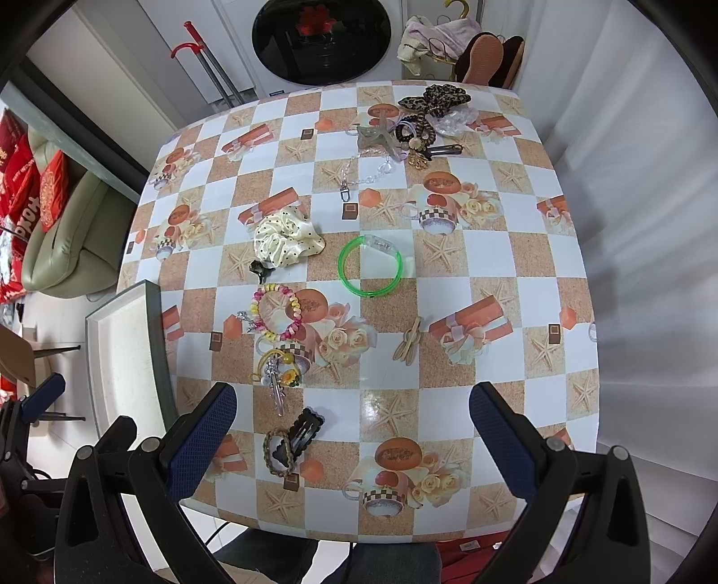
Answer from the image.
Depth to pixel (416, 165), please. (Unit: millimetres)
353
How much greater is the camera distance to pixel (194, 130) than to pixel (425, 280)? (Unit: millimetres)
121
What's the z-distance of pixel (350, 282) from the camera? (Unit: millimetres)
331
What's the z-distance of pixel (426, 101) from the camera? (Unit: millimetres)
352
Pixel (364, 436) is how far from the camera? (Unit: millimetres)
291
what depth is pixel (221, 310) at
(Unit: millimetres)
347
